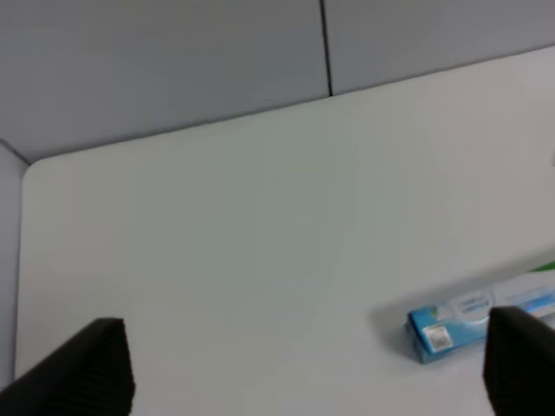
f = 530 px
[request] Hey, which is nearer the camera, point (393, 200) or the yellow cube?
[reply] Yellow cube not visible.
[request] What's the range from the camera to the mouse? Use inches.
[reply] No mouse visible.
